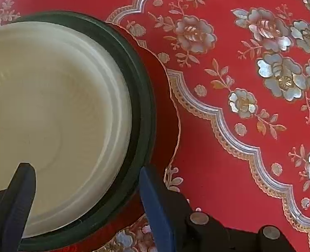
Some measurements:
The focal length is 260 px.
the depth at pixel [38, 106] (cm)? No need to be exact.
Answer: About 16 cm
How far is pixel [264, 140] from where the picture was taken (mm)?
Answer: About 221 mm
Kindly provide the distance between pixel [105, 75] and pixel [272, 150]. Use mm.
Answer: About 165 mm
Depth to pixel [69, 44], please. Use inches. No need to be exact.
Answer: About 6 in
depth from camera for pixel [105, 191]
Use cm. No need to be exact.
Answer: About 14 cm
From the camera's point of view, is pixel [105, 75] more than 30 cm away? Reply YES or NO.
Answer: NO
